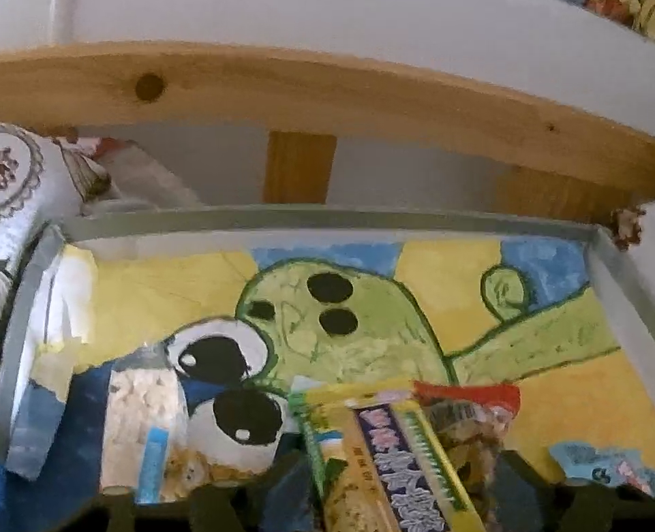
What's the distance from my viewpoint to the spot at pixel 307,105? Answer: ~31.9 cm
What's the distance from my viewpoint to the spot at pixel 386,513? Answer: ~14.8 cm
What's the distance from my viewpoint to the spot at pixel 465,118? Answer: ~33.2 cm
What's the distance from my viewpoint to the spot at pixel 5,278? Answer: ~21.1 cm
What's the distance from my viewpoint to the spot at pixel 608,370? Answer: ~26.1 cm
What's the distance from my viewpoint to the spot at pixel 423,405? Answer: ~21.2 cm
